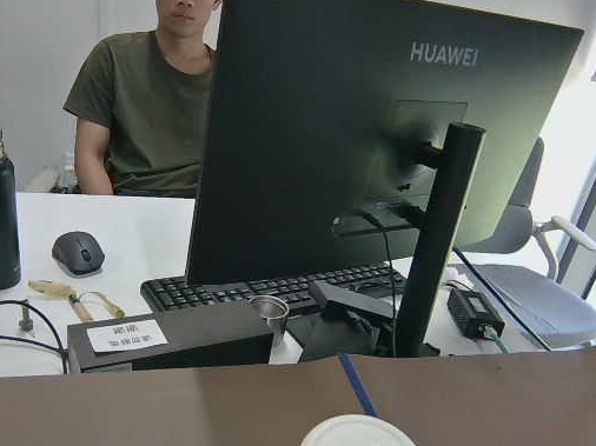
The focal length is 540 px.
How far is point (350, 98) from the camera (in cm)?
55.9
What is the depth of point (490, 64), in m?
0.630
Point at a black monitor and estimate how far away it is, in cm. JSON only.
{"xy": [338, 78], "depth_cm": 54.0}
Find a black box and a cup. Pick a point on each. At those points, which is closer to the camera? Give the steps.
Black box: at (220, 333), depth ≈ 64.3 cm
Cup: at (273, 310), depth ≈ 75.6 cm
Depths: 64.3 < 75.6
Closer to the camera: black box
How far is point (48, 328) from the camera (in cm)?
71.4
